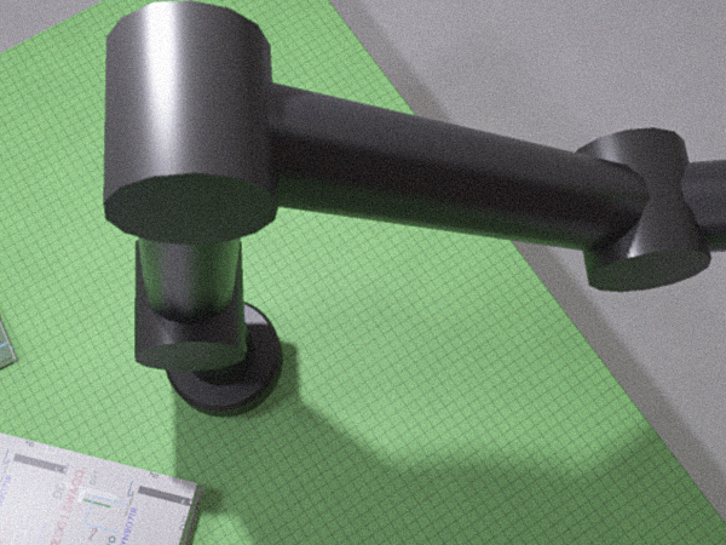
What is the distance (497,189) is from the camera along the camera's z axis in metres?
0.476

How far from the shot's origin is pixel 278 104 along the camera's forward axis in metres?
0.403

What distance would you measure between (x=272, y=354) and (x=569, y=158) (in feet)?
1.125

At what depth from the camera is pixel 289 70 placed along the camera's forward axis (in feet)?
2.952

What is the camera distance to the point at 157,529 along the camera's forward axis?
2.345 feet

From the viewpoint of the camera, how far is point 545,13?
169.6 centimetres

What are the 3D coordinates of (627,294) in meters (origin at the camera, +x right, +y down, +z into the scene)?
(0.445, 0.038, 1.503)

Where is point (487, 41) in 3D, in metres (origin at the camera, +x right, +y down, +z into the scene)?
(0.233, -0.433, 1.676)

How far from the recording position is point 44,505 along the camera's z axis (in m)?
0.722

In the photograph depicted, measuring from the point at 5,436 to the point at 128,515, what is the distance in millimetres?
126

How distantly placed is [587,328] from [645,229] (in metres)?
0.972

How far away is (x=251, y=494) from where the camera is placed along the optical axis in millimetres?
757

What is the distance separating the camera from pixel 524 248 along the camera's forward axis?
1.532 m

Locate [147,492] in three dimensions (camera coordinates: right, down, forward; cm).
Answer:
(-17.6, 17.9, 72.5)

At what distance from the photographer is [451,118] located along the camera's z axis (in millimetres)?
1621

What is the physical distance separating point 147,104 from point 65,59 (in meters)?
0.596
